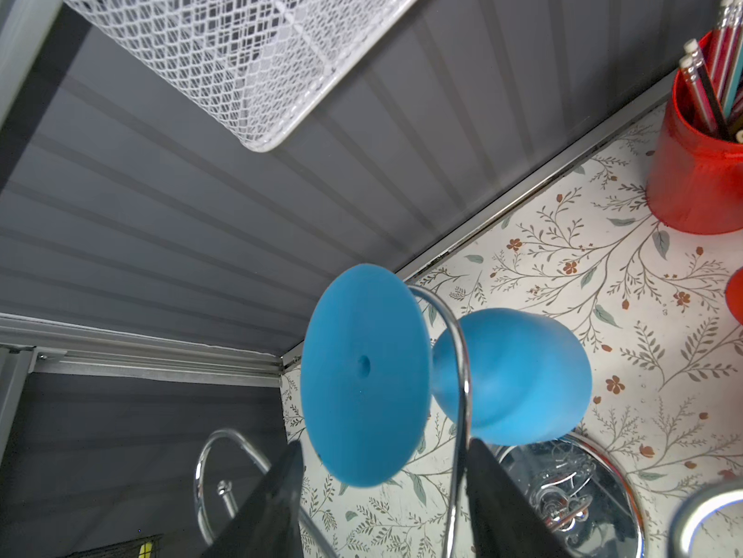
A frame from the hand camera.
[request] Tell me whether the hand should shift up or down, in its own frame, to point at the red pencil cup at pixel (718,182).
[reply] Up.
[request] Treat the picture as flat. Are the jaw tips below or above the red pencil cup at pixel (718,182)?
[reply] Below.
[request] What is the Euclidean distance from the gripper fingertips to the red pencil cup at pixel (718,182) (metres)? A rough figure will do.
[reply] About 0.34 m.
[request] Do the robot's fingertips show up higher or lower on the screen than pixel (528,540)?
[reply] Higher.
